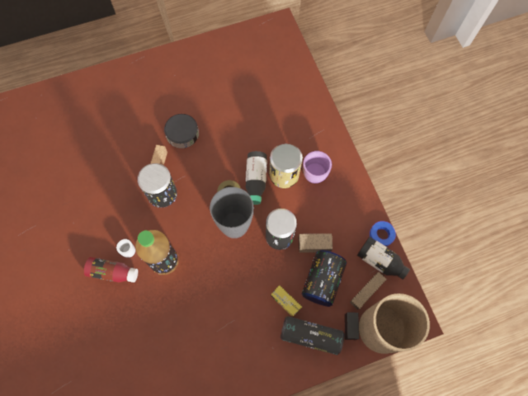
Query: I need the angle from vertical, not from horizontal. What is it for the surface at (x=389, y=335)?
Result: Around 90 deg
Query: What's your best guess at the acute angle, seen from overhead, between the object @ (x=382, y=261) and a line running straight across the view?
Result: Around 35 deg
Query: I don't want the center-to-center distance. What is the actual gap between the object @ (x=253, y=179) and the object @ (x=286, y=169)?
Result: Around 0.008 m
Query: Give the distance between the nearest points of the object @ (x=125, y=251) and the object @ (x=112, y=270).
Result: Around 0.018 m
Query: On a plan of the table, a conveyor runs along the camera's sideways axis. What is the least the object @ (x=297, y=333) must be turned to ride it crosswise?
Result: Around 77 deg
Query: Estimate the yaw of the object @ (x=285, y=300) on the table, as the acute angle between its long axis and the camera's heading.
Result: Around 48 deg
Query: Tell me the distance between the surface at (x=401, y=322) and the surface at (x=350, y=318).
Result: Around 0.128 m
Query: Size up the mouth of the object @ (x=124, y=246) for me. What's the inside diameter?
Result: Around 0.026 m
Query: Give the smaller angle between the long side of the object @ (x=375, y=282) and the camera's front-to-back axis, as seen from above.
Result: Around 44 deg
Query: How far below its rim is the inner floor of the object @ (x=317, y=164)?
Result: Around 0.054 m
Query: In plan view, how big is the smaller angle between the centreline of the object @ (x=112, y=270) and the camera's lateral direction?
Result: Around 11 deg
